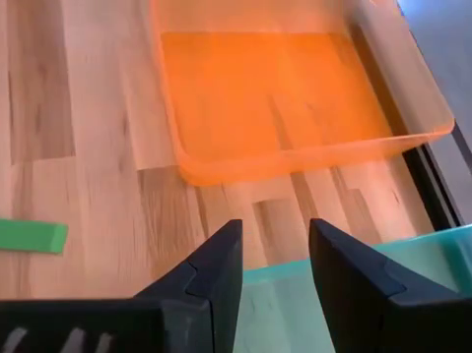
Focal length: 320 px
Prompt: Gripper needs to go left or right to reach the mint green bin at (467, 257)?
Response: Right, no doubt.

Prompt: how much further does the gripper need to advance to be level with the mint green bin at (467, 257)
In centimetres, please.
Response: 15.7cm in the pointing direction.

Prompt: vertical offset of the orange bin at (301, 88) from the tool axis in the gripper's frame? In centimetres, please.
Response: It's 2.4cm up.

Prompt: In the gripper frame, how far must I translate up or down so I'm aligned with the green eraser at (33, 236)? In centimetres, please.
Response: Go 6.0cm down.

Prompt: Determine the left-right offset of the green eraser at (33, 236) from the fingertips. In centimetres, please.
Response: Should be 16.1cm left.

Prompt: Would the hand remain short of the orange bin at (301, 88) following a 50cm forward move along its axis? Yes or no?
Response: no

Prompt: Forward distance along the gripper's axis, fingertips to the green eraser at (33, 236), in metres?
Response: I'd say 0.095m.

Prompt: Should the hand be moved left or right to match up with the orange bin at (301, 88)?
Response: Right, no doubt.

